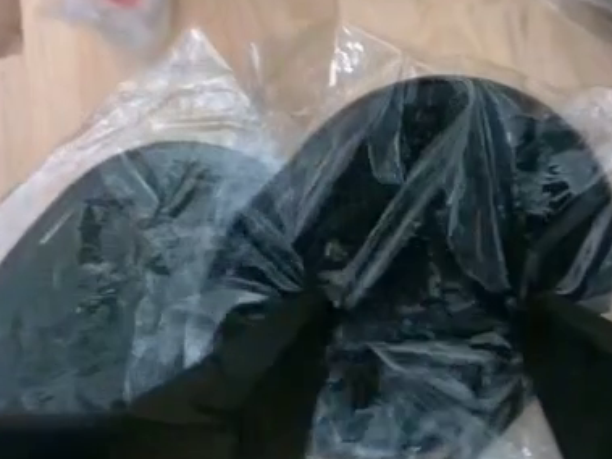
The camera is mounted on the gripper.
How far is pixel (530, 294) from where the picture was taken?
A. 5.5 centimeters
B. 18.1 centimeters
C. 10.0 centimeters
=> C. 10.0 centimeters
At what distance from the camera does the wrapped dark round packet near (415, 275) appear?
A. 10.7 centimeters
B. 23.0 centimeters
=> A. 10.7 centimeters
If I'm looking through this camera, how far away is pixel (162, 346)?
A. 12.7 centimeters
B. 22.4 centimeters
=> A. 12.7 centimeters
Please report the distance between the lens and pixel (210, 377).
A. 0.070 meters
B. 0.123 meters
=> A. 0.070 meters
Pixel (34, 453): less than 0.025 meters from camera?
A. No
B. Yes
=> A. No
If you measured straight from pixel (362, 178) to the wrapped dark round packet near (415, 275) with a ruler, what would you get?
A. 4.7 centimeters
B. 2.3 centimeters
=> B. 2.3 centimeters
